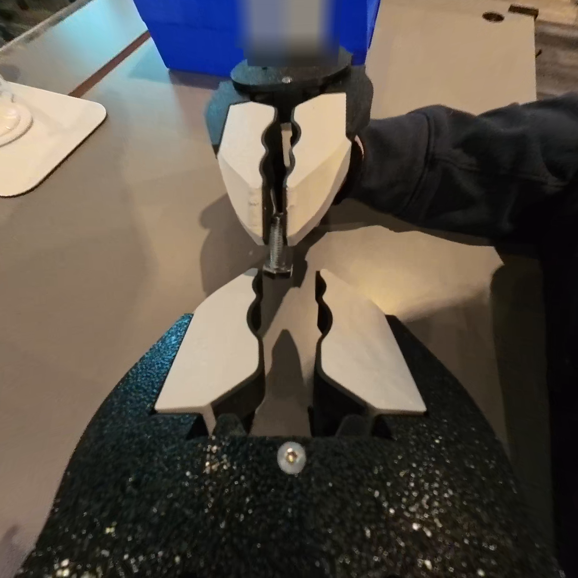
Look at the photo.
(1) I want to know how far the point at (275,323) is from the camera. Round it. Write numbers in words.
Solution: twenty centimetres
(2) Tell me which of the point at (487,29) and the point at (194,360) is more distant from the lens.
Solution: the point at (487,29)
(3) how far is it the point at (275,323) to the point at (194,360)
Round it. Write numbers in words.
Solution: thirteen centimetres
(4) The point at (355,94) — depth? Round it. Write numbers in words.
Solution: thirteen centimetres
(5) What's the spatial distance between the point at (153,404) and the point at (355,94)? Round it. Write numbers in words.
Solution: sixteen centimetres
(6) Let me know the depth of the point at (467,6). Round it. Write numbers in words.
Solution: forty-three centimetres
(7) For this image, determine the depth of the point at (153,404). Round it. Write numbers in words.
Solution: six centimetres
